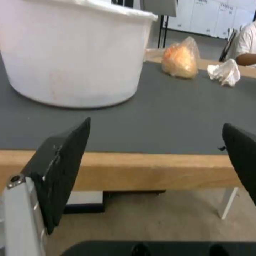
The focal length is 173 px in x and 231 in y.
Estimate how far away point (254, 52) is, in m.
1.959
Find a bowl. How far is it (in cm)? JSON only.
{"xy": [69, 50], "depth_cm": 17.9}
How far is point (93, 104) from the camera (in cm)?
21.7
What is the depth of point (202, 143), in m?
0.210
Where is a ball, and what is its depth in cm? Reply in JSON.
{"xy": [180, 61], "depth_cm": 41.8}
